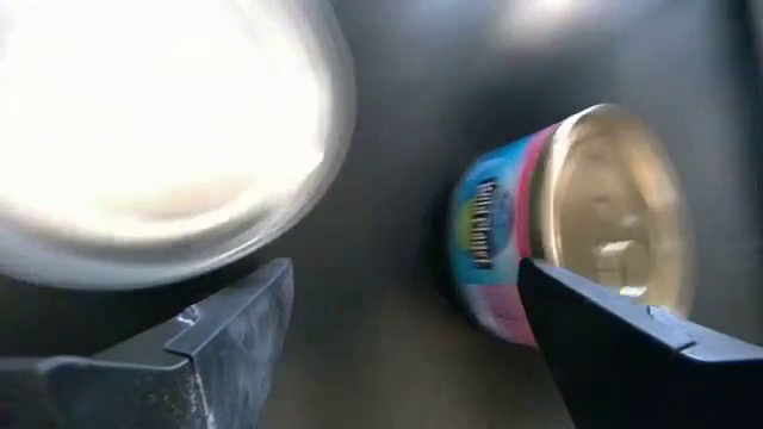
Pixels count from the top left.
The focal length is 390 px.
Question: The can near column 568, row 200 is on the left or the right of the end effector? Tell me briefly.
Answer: Right, judging by the image.

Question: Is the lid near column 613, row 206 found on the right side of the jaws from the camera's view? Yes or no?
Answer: Yes

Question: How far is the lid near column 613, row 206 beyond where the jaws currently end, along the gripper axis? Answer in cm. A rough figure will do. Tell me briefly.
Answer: 2 centimetres along the approach axis.

